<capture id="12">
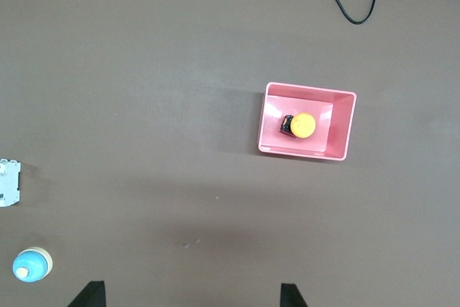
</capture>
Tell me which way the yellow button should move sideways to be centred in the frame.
Left.
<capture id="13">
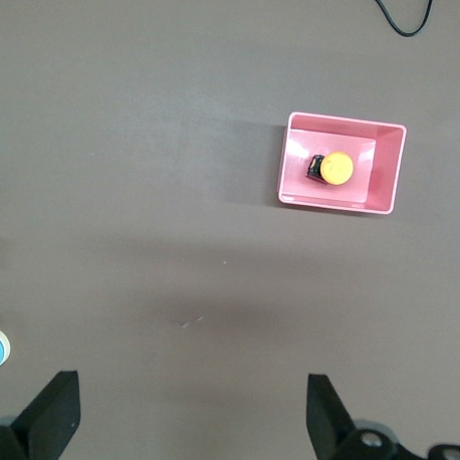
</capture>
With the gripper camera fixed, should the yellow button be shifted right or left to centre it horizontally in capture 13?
Left.
